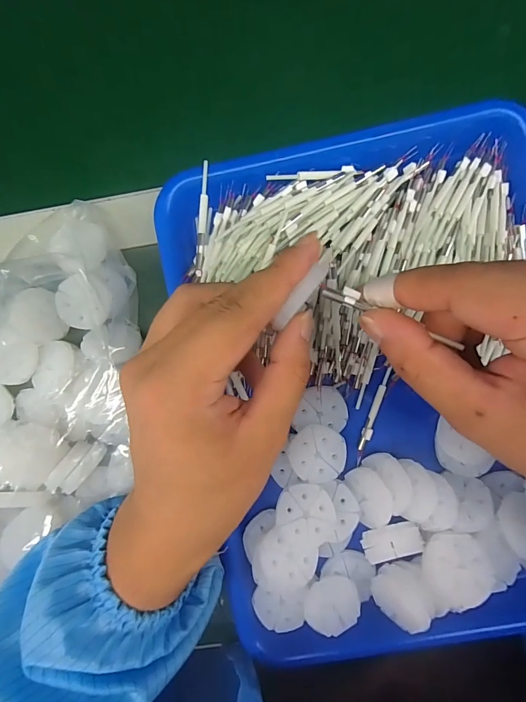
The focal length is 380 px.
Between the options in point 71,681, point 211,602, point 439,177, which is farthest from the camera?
point 439,177

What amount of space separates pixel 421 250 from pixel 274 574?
8.90 inches

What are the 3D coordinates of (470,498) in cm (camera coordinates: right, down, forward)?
(13.5, 9.6, 24.4)

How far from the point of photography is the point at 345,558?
257mm

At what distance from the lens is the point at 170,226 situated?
24.5cm

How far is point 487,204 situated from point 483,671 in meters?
0.311

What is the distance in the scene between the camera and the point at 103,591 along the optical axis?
18.4 cm

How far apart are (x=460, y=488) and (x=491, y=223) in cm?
17.3

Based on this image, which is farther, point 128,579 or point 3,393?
point 3,393

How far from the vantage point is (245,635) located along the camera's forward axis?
0.249 meters

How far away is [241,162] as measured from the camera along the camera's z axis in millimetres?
246

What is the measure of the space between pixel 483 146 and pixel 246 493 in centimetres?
25.6

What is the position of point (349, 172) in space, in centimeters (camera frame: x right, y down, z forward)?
(5.6, -11.6, 24.5)

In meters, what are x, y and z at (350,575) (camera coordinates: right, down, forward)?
(0.060, 0.153, 0.258)

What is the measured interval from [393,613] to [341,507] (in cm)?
7.8

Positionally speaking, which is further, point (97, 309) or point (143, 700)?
point (97, 309)

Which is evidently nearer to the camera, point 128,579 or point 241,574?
point 128,579

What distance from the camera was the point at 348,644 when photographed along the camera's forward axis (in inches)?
9.63

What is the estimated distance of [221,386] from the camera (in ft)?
0.497

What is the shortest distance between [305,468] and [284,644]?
0.377ft

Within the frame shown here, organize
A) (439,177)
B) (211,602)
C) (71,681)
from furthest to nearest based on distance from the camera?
1. (439,177)
2. (211,602)
3. (71,681)

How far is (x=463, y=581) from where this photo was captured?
0.220 m

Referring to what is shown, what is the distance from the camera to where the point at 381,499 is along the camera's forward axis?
240 mm
